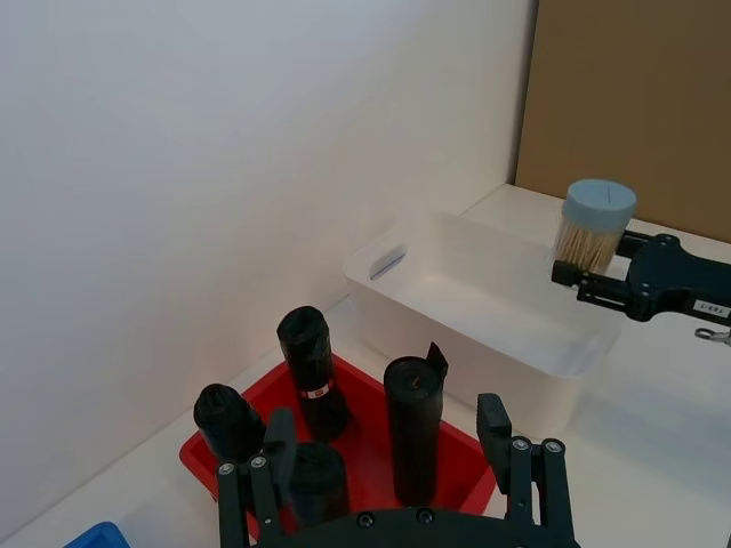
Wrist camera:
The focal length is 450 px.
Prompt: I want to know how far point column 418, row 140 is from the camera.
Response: roughly 68.2 cm

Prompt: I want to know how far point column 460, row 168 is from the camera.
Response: roughly 80.5 cm

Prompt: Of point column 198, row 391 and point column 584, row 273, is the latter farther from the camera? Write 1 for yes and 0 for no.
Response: 0

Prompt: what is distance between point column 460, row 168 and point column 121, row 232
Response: roughly 57.7 cm

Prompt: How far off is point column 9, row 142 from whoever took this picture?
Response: roughly 32.1 cm

